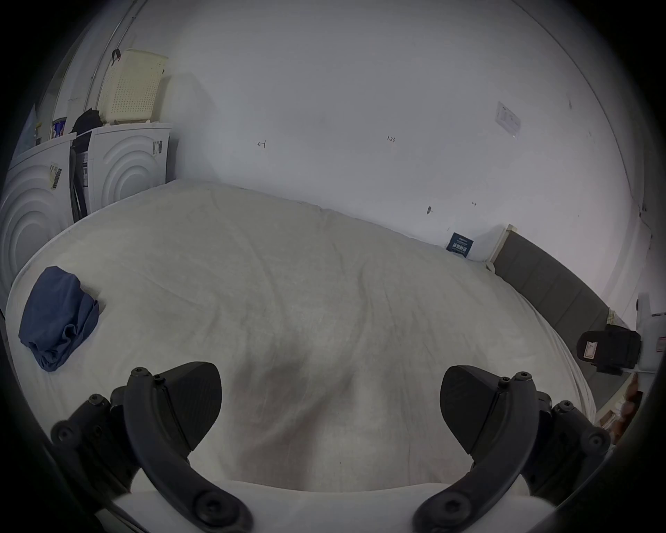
Q1. I need to know if the point at (x=444, y=423) is closer than 0.4 m to the camera.
A1. yep

Q2. Which is further off, the point at (x=293, y=419) or the point at (x=477, y=184)? Reply in plain English.
A2. From the camera's viewpoint, the farther of the point at (x=293, y=419) and the point at (x=477, y=184) is the point at (x=477, y=184).

Q3. Distance of the point at (x=422, y=372) relative to the point at (x=444, y=423)? Give it in m. Reply in plain English.
A3. The point at (x=422, y=372) lies at a distance from the point at (x=444, y=423) of about 0.098 m.

Q4. the camera and the point at (x=320, y=356) more than 0.2 m apart?
A4. yep

Q5. please estimate depth for the point at (x=422, y=372)
Give it in m. Reply in plain English.
A5. The range from the camera to the point at (x=422, y=372) is 0.284 m.

Q6. I need the actual distance from the point at (x=159, y=283) to the point at (x=293, y=419), not the on-screen one. Give it in m. Reply in plain English.
A6. The real-world distance between the point at (x=159, y=283) and the point at (x=293, y=419) is approximately 0.317 m.

